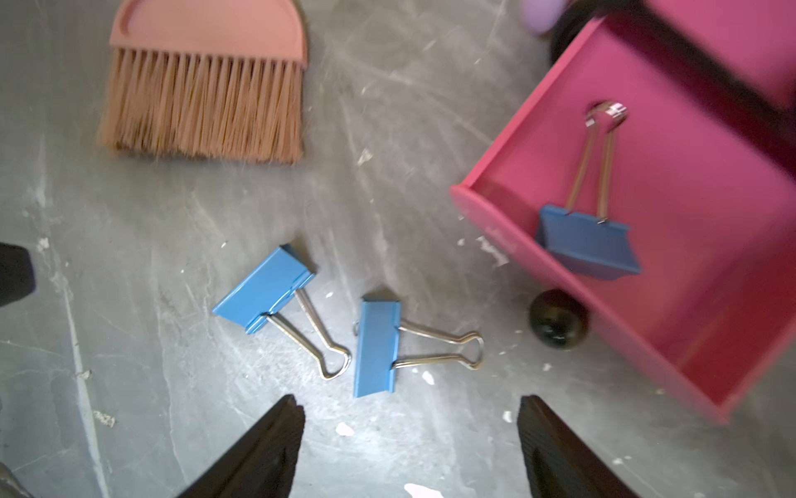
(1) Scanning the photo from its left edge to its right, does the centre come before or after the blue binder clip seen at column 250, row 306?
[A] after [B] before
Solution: A
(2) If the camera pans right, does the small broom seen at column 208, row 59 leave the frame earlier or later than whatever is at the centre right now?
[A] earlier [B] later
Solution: A
